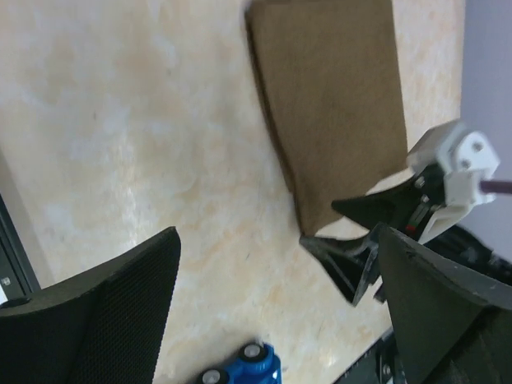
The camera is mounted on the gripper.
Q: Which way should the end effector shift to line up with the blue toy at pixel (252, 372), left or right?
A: left
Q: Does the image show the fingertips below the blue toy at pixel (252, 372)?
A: no
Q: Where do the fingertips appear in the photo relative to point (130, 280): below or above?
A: above
